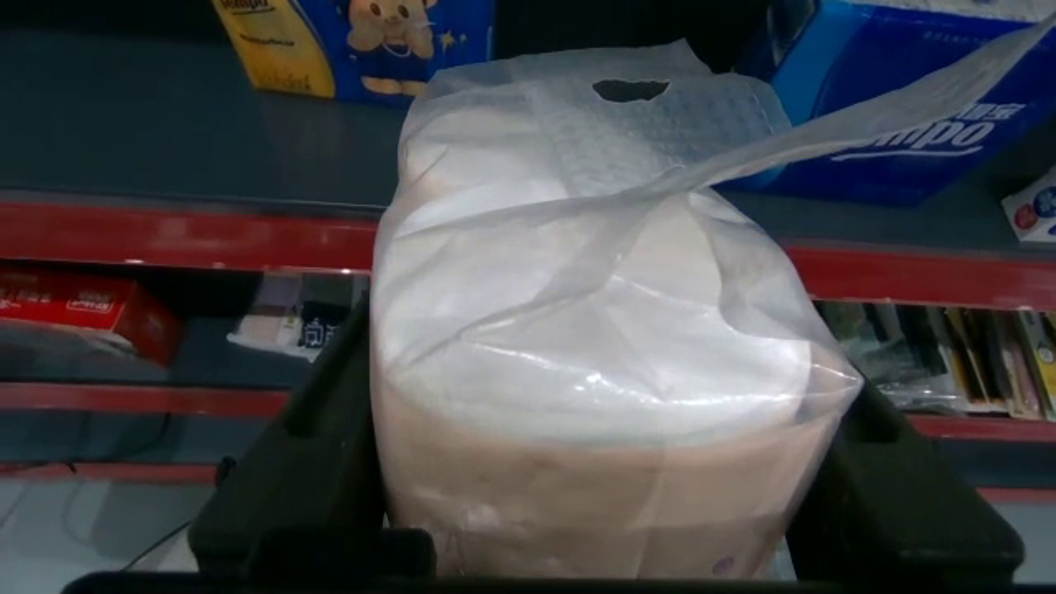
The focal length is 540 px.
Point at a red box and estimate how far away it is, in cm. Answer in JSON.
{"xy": [101, 307], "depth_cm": 60.5}
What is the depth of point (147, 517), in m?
1.036
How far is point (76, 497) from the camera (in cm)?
104.0
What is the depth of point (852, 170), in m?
0.340
